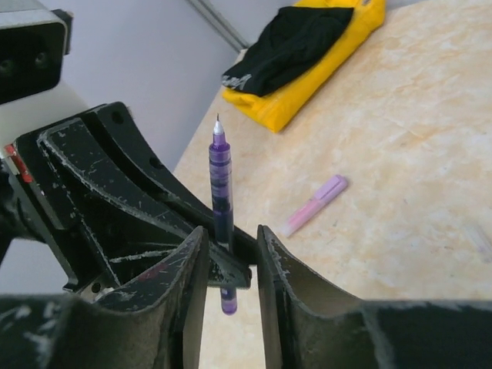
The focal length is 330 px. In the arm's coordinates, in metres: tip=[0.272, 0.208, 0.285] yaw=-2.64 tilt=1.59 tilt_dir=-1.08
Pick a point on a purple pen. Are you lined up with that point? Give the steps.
Purple pen: at (220, 147)
Spot straight below the gripper: (427, 357)
Gap right in the image ≈ 0.017 m, ignoring height (the point only appears left of the landing spot because of the viewpoint)
Gap up in the image ≈ 0.019 m
Image right, in the arm's axes = (cos(yaw), sin(yaw)) = (cos(-2.64), sin(-2.64)) = (-0.877, -0.481)
Image up, in the arm's axes = (-sin(yaw), cos(yaw)) = (0.481, -0.877)
Move = gap right × image right + gap up × image up = 0.017 × (-0.877, -0.481) + 0.019 × (0.481, -0.877) = (-0.006, -0.025) m
Target = tip + move = (0.272, 0.208) + (-0.006, -0.025) = (0.266, 0.183) m
Length of the move = √((-0.006)² + (-0.025)²) = 0.026 m
Lined up (within 0.02 m)? 0.026 ≥ 0.02, so no
